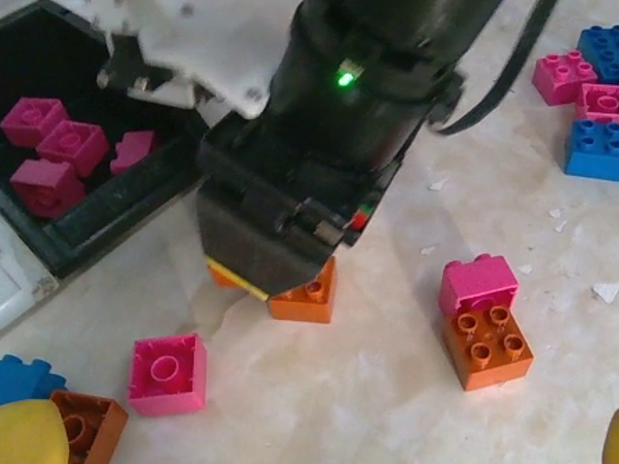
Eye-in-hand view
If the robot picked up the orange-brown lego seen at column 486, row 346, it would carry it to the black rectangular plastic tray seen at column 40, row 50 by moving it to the left in the frame.
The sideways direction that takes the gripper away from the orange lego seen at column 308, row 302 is right.
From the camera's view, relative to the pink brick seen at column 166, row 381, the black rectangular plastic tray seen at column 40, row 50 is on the left.
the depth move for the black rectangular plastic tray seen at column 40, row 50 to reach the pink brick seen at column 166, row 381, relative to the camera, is closer
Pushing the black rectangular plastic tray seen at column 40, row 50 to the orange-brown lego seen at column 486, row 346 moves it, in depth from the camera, closer
